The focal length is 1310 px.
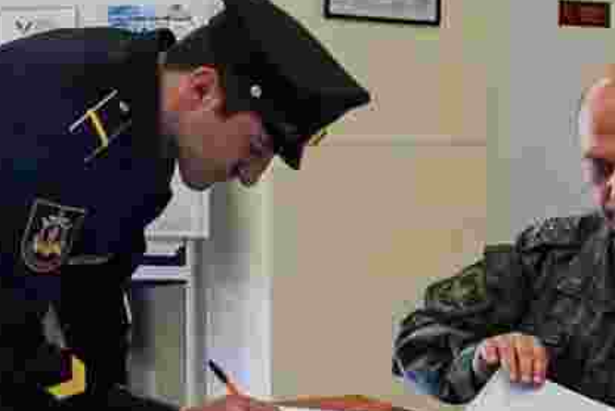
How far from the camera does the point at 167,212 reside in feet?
12.3

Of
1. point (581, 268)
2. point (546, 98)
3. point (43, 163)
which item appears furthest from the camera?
point (546, 98)

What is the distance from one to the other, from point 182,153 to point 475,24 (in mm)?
2180

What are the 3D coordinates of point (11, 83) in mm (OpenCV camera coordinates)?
(-362, -150, 1658)

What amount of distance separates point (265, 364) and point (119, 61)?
203 centimetres

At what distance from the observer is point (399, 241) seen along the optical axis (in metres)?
3.70

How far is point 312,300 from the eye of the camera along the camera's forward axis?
3600mm

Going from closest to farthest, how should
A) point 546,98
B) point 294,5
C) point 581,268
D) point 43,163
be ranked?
point 43,163
point 581,268
point 294,5
point 546,98

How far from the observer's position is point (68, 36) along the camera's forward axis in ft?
5.63

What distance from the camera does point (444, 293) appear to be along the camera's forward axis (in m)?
2.22

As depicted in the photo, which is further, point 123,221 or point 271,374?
point 271,374

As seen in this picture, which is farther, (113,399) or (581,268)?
(581,268)

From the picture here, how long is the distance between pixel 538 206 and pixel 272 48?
265 cm

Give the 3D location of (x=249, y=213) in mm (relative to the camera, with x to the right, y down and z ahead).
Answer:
(-158, 22, 3650)

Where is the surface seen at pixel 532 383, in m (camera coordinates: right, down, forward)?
(0.31, 0.25, 1.80)

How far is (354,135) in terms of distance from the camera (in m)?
3.62

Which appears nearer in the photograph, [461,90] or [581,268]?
[581,268]

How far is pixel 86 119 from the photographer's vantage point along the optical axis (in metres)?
1.61

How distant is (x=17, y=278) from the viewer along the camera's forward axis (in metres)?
1.57

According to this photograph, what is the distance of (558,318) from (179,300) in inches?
87.9

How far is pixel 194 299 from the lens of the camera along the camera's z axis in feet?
12.8

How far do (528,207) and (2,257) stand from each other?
2.85m

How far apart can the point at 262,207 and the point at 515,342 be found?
1.80m
